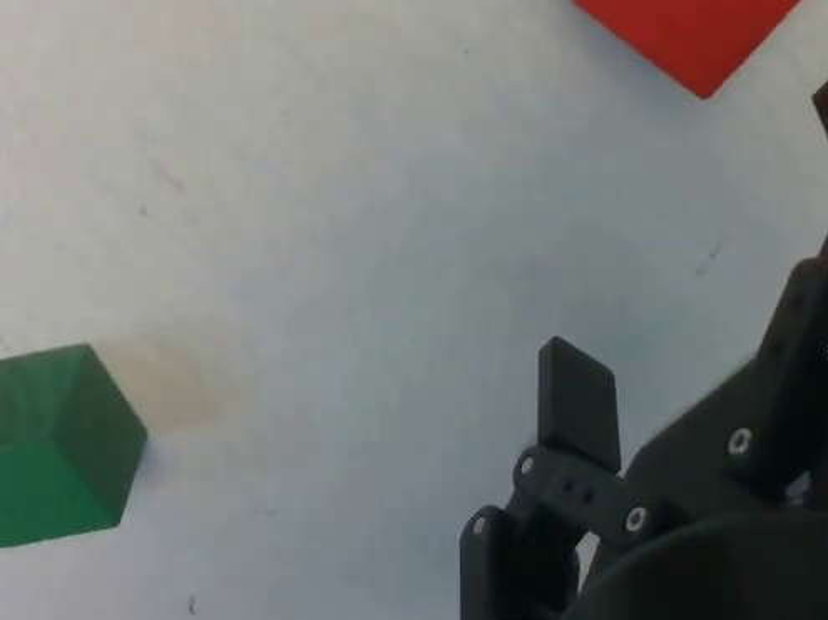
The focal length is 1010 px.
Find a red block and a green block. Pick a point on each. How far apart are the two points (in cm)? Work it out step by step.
Red block: at (696, 17), depth ≈ 25.7 cm
Green block: at (72, 435), depth ≈ 35.7 cm
Gap in the image plane ≈ 23.0 cm
Depth gap = 35.7 - 25.7 = 10.0 cm
Total distance = sqrt(gap in the image plane^2 + depth gap^2) = sqrt(23.0^2 + 10.0^2) = 25.1 cm
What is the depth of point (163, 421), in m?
0.41
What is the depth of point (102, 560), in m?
0.46
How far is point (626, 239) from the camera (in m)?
0.37
